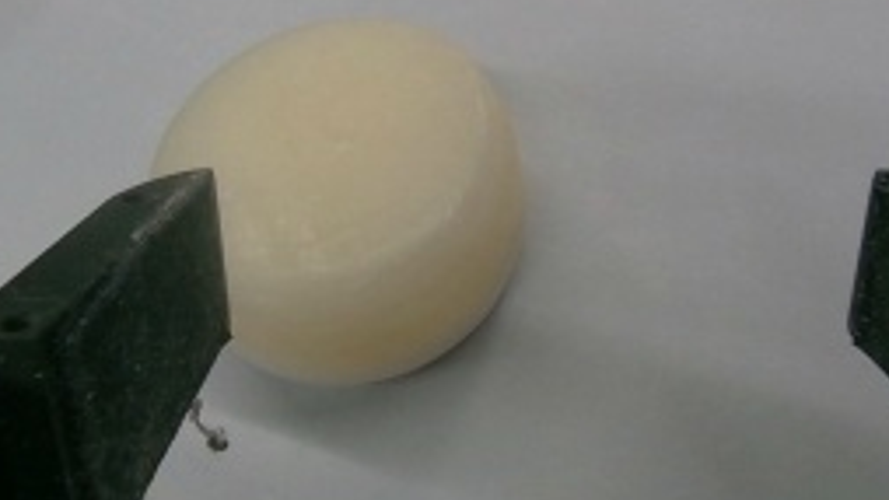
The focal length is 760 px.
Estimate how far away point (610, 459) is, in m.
0.13
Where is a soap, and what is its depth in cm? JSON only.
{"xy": [344, 197], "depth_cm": 12.1}
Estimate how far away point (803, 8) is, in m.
0.17
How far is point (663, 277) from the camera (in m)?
0.14
